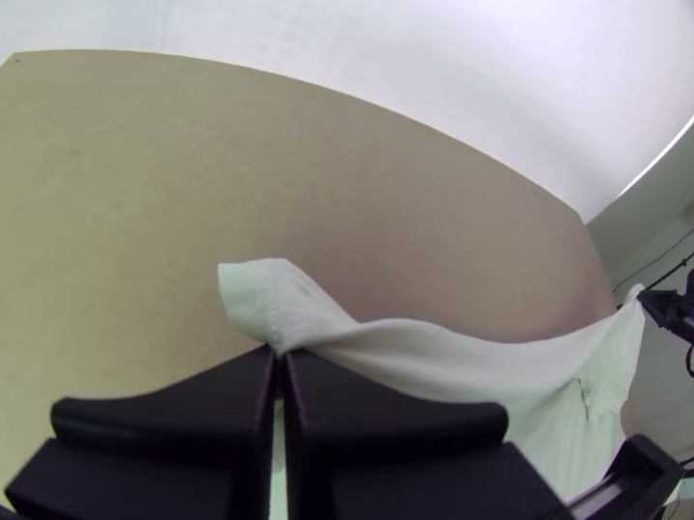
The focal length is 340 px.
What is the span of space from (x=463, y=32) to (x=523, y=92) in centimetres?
17.6

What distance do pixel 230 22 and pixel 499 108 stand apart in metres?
0.440

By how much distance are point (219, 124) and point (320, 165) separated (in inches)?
4.04

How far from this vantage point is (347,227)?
282 mm

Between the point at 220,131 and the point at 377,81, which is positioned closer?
the point at 220,131

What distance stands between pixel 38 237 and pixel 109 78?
20.2cm

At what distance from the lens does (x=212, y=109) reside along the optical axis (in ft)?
0.917

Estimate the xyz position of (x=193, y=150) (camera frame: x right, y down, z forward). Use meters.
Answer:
(-0.124, -0.092, 0.244)

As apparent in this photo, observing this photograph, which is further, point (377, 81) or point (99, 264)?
point (377, 81)

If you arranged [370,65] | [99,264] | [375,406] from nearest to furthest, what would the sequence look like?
[375,406]
[99,264]
[370,65]

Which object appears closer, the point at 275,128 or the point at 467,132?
the point at 275,128

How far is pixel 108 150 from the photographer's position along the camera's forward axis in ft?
0.671

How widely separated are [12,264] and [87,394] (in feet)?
0.337

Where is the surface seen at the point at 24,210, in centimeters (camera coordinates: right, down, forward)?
(-22.1, -3.7, 14.9)

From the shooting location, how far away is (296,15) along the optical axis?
1.043 ft

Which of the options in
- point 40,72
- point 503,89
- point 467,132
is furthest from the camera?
point 467,132

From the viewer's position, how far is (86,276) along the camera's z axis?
0.158 m

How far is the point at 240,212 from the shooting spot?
237 millimetres

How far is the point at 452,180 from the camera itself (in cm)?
41.8

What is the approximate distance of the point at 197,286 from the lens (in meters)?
0.194

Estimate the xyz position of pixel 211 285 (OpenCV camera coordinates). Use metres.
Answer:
(-0.086, 0.016, 0.200)

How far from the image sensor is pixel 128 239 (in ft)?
0.603

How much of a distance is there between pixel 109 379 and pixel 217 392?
0.462 ft
